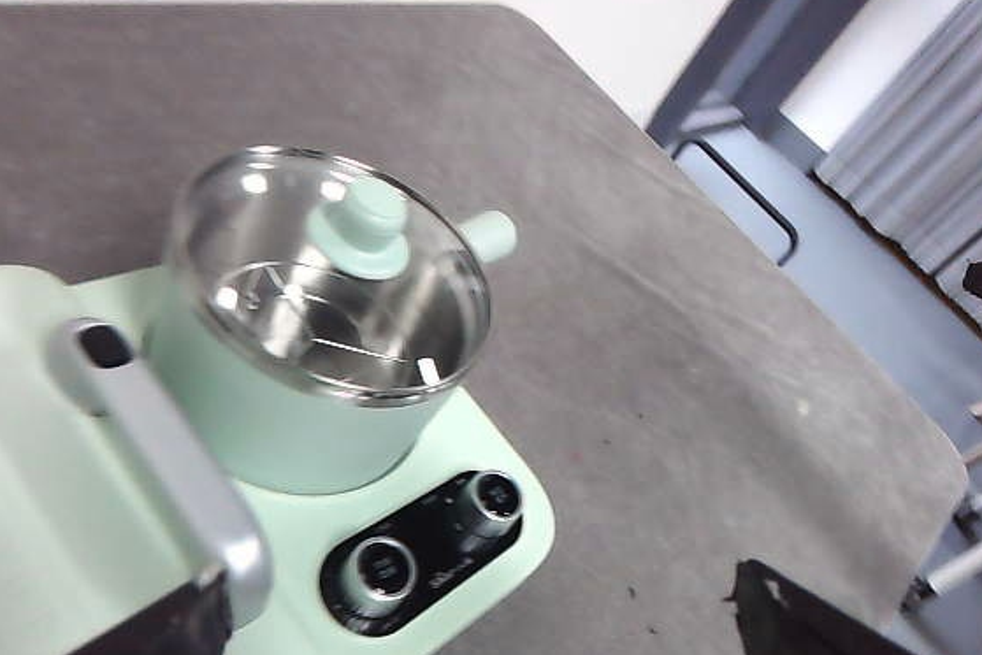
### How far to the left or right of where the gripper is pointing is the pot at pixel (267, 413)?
0.096 m left.

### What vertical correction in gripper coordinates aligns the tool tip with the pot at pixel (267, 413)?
0.059 m down.

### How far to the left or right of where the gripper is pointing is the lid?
0.077 m left.

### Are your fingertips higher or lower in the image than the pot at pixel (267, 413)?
Lower.

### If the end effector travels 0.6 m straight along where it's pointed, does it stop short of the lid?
No.

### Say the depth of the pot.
0.351 m.

